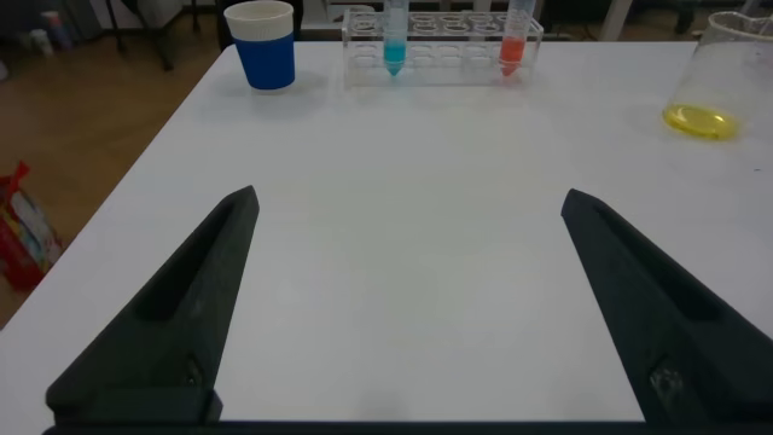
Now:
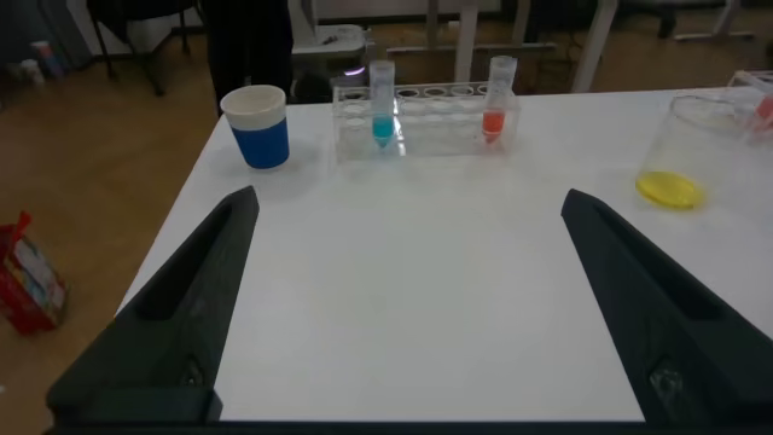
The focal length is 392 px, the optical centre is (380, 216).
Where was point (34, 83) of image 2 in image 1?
[43, 54]
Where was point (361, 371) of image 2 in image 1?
[363, 267]
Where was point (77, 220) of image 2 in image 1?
[79, 184]
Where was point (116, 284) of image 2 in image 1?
hidden
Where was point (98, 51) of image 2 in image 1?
[108, 24]
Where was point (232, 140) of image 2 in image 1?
[236, 62]
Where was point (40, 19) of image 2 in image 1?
out of view
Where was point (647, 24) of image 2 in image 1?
[664, 19]
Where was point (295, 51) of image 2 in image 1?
[305, 27]
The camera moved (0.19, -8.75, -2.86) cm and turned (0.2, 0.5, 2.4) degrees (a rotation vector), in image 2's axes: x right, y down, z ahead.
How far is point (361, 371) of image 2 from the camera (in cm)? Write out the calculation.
In image 1: (363, 267)
Lens distortion: small
Corrected for the turn = (363, 267) rotated by (-0.2, -0.5, -2.4) degrees = (362, 269)
Disparity in y = 269 - 371 = -102 px
Pixels from centre = 269 - 216 = 53 px
Depth = (focal length * move down - pixels from centre * move ahead) / disparity = (392 * (-8.75) - 53 * (-2.86)) / (-102) = (-3430 - (-151.58)) / (-102) = -3278.42 / (-102) = 32.1 cm
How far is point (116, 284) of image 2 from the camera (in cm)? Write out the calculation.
In image 1: hidden, so can't triangulate
Estimated depth ≈ 128.8 cm
